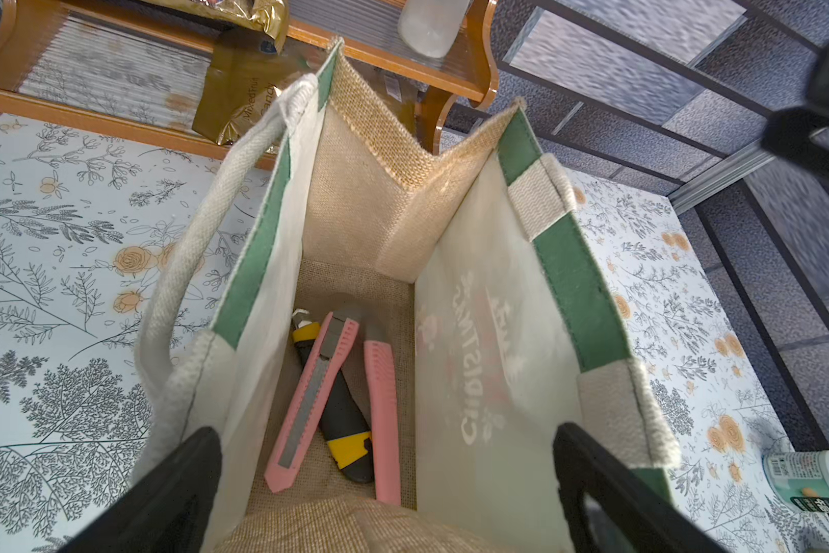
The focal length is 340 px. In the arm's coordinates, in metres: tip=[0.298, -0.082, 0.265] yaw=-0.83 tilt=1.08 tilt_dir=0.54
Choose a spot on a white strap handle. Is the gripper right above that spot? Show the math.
White strap handle: at (304, 86)
Where the gripper would land: (284, 466)
Gap right in the image ≈ -0.038 m (measured parallel to the ground, though from here the point appears right of the landing spot)
Gap up in the image ≈ 0.134 m
Image right, in the arm's axes = (cos(yaw), sin(yaw)) = (cos(-0.83), sin(-0.83)) = (0.675, -0.738)
Image up, in the arm's axes = (-sin(yaw), cos(yaw)) = (0.738, 0.675)
Move = gap right · image right + gap up · image up = -0.038 · (0.675, -0.738) + 0.134 · (0.738, 0.675) = (0.073, 0.118) m
Target = tip + move = (0.298, -0.082) + (0.073, 0.118) = (0.371, 0.036) m
Length of the move = √(0.073² + 0.118²) = 0.139 m
Lined up (within 0.02 m)? 0.139 ≥ 0.02, so no
